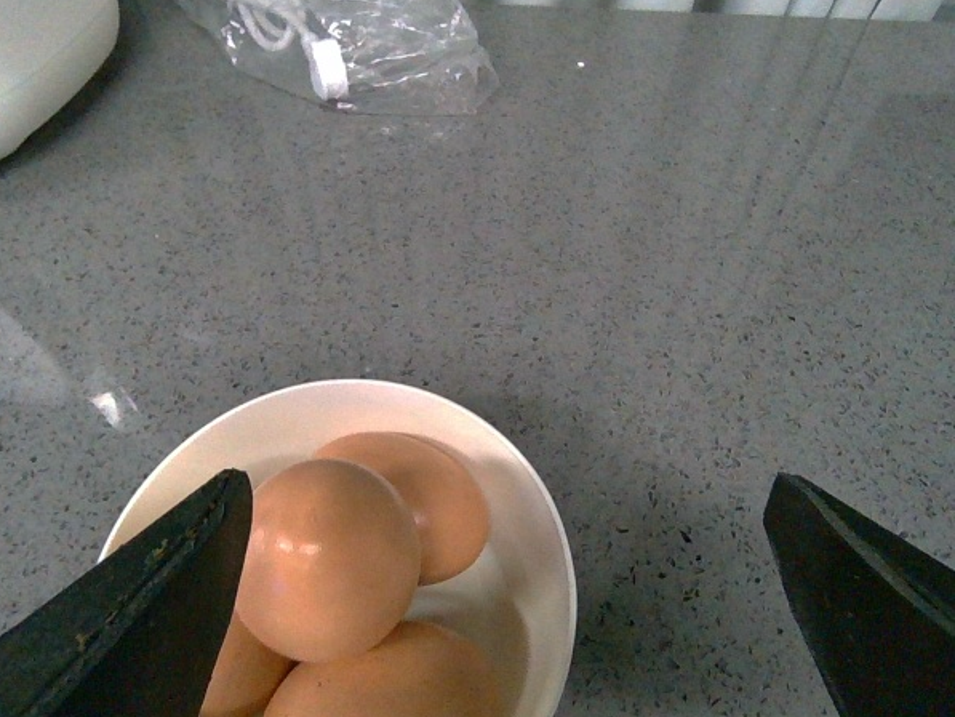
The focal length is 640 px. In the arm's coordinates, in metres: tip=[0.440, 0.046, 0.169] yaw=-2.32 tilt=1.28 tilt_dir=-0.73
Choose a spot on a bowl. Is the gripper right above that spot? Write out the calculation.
Bowl: at (538, 517)
Going straight down, the gripper lands at: (484, 653)
Error right in the image ≈ 0.015 m
Error up in the image ≈ 0.031 m
Image right, in the arm's axes = (cos(yaw), sin(yaw)) = (cos(-2.32), sin(-2.32)) = (-0.681, -0.732)
Image up, in the arm's axes = (-sin(yaw), cos(yaw)) = (0.732, -0.681)
Move = error right * image right + error up * image up = 0.015 * (-0.681, -0.732) + 0.031 * (0.732, -0.681) = (0.012, -0.032) m
Goal = tip + move = (0.440, 0.046) + (0.012, -0.032) = (0.452, 0.014) m
Distance to move = sqrt(0.012^2 + (-0.032)^2) = 0.034 m
Lined up (within 0.02 m)? 0.034 >= 0.02, so no
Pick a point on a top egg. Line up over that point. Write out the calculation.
Top egg: at (328, 557)
Going straight down, the gripper lands at: (484, 653)
Error right in the image ≈ -0.030 m
Error up in the image ≈ 0.003 m
Image right, in the arm's axes = (cos(yaw), sin(yaw)) = (cos(-2.32), sin(-2.32)) = (-0.681, -0.732)
Image up, in the arm's axes = (-sin(yaw), cos(yaw)) = (0.732, -0.681)
Move = error right * image right + error up * image up = -0.030 * (-0.681, -0.732) + 0.003 * (0.732, -0.681) = (0.023, 0.020) m
Goal = tip + move = (0.440, 0.046) + (0.023, 0.020) = (0.463, 0.066) m
Distance to move = sqrt(0.023^2 + 0.020^2) = 0.030 m
Lined up already (within 0.02 m)? 0.030 >= 0.02, so no
